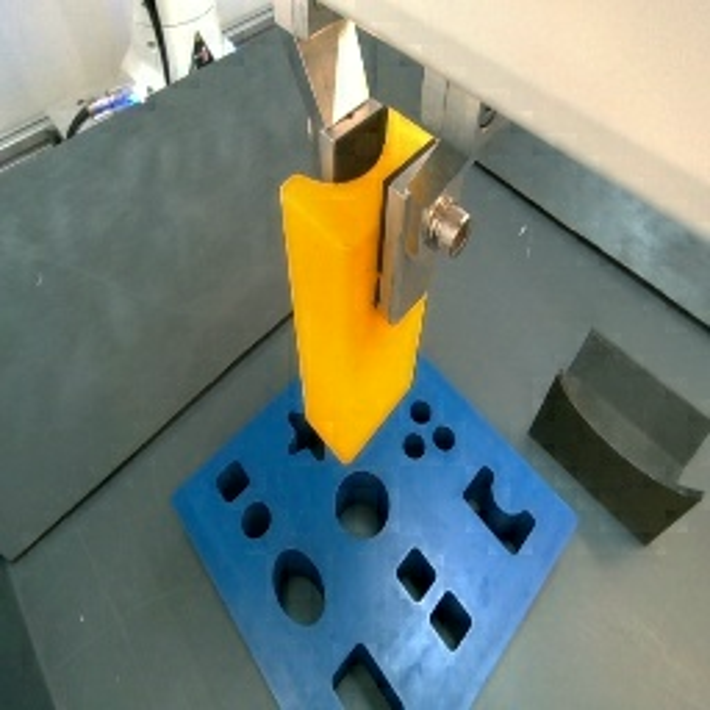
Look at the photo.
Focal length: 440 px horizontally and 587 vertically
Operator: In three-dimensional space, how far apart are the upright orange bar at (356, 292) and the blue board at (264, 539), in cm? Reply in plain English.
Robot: Straight-line distance, the upright orange bar at (356, 292) to the blue board at (264, 539): 23.6 cm.
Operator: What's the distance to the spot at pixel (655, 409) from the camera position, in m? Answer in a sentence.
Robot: In camera coordinates, the spot at pixel (655, 409) has a depth of 0.404 m.
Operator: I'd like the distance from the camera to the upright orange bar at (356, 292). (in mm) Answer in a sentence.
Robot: From the viewpoint of this photo, the upright orange bar at (356, 292) is 131 mm away.
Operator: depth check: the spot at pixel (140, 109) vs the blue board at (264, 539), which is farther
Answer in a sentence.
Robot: Of the spot at pixel (140, 109) and the blue board at (264, 539), the more distant from the viewpoint is the spot at pixel (140, 109).
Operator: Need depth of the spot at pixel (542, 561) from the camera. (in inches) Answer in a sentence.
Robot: The spot at pixel (542, 561) lies at roughly 12.5 in from the camera.
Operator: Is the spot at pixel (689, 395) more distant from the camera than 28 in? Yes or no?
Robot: no
